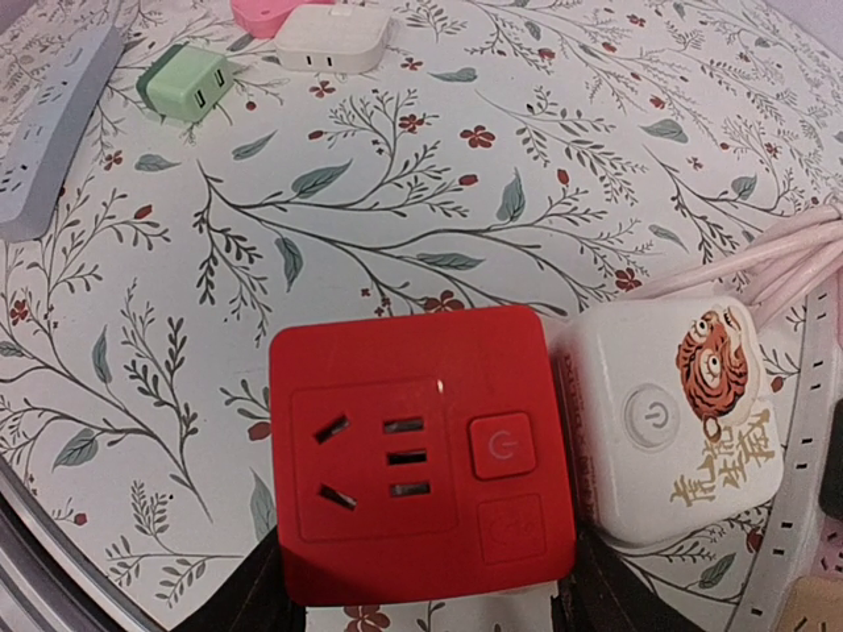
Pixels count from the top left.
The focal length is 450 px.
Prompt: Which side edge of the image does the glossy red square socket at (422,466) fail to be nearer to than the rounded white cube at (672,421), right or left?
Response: right

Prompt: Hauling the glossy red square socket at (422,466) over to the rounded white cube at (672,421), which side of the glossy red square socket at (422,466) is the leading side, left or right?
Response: right

